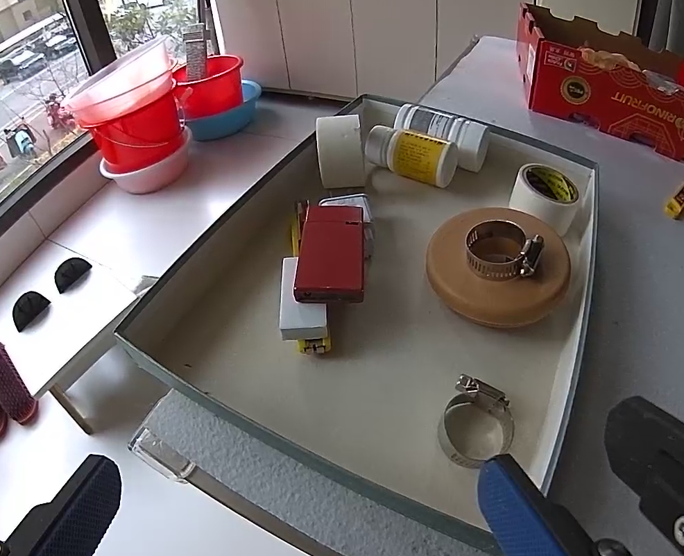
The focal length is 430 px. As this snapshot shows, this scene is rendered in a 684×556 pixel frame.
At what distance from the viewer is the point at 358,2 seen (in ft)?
3.875

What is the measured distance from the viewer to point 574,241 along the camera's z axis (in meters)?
0.270

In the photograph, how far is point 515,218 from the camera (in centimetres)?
24.3

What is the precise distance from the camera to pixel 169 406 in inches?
7.78

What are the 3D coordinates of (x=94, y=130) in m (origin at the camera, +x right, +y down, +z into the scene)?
(-0.728, -0.475, 1.086)

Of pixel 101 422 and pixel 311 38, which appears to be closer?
pixel 101 422

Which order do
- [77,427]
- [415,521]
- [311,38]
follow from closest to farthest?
[415,521]
[77,427]
[311,38]

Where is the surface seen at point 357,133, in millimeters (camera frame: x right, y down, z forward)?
(12, -95, 269)

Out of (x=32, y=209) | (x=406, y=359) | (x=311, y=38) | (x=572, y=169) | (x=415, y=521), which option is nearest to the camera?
(x=415, y=521)

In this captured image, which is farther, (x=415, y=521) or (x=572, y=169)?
(x=572, y=169)

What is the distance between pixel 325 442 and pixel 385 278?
103 millimetres

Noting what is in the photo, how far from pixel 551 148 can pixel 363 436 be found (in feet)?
0.860

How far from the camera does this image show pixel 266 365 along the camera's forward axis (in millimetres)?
210

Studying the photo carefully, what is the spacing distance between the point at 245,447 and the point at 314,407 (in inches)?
1.49

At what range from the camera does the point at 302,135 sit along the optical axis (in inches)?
56.91

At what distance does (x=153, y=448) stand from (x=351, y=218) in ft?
0.532

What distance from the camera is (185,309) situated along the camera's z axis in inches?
9.03

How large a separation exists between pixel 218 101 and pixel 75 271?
2.894 ft

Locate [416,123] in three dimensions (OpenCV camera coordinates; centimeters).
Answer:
(5.8, -11.7, 30.6)

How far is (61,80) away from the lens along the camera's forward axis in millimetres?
1130

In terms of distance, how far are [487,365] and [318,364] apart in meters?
0.087

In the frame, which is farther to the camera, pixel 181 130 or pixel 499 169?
pixel 181 130

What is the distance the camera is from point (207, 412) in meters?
0.195
